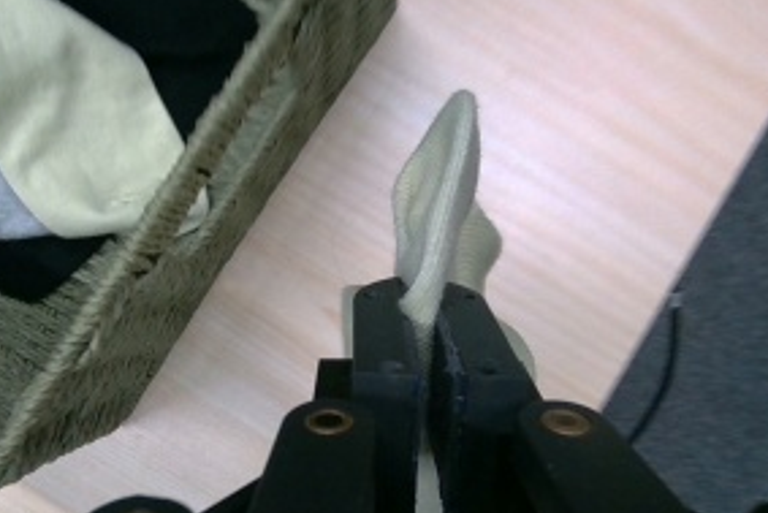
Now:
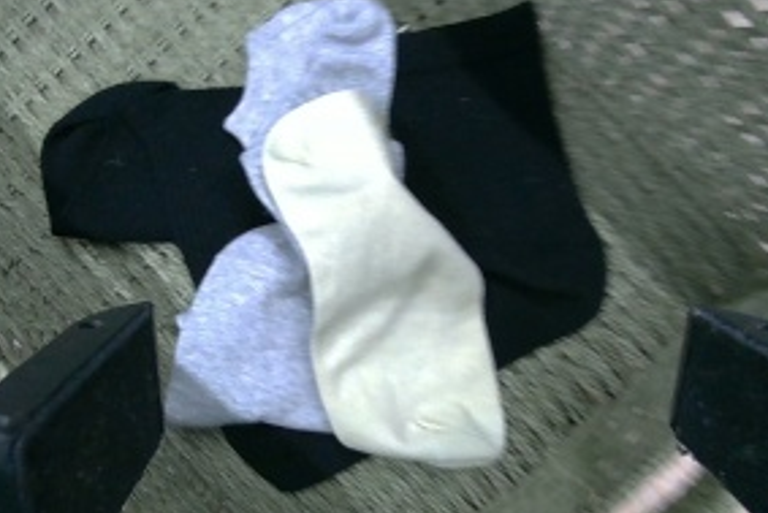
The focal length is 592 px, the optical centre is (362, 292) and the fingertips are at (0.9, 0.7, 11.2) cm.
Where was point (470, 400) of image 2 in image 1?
[166, 172]
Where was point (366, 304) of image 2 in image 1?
[24, 95]
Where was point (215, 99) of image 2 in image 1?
out of view
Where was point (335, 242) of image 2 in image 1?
out of view
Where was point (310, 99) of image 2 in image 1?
out of view
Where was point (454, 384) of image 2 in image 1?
[150, 163]
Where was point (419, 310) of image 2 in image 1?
[89, 100]
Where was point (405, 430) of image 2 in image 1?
[106, 206]
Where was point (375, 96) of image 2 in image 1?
out of view
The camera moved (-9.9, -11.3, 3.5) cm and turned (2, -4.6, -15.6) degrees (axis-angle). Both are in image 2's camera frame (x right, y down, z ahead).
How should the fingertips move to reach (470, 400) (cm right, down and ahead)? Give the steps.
Same point in image 1: (166, 172)
Lens distortion: small
Without the rotation = (166, 172) rotated by (-2, 4.6, 15.6) degrees = (253, 155)
Parallax in y = 155 − 400 = -245 px
Pixels from centre = 155 − 292 = -137 px
Depth = (focal length × move down − pixels from centre × move ahead) ÷ parallax = (592 × (-11.3) − (-137) × 3.5) ÷ (-245) = (-6689.6 − (-479.5)) ÷ (-245) = -6210.1 ÷ (-245) = 25.3 cm
Right of the camera = (x − centre x) × depth ÷ focal length = (470 − 362) × 25.3 ÷ 592 = 4.6 cm
Down from the camera = (y − centre y) × depth ÷ focal length = (400 − 292) × 25.3 ÷ 592 = 4.6 cm
Offset = (right, down, depth) − fingertips = (4.6, 4.6, 25.3) − (0.9, 0.7, 11.2) = (3.7, 3.9, 14.1) cm
If I closed now, would that point be between the fingertips? no
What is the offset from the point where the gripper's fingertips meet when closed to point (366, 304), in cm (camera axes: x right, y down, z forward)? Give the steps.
Same point in image 1: (24, 95)
Lens distortion: small
Without the rotation = (24, 95) rotated by (-2, 4.6, 15.6) degrees = (146, 51)
Parallax in y = 51 − 304 = -253 px
Pixels from centre = 51 − 292 = -241 px
Depth = (focal length × move down − pixels from centre × move ahead) ÷ parallax = (592 × (-11.3) − (-241) × 3.5) ÷ (-253) = (-6689.6 − (-843.5)) ÷ (-253) = -5846.1 ÷ (-253) = 23.1 cm
Right of the camera = (x − centre x) × depth ÷ focal length = (366 − 362) × 23.1 ÷ 592 = 0.2 cm
Down from the camera = (y − centre y) × depth ÷ focal length = (304 − 292) × 23.1 ÷ 592 = 0.5 cm
Offset = (right, down, depth) − fingertips = (0.2, 0.5, 23.1) − (0.9, 0.7, 11.2) = (-0.7, -0.2, 11.9) cm
If I closed now, would that point be between the fingertips? no
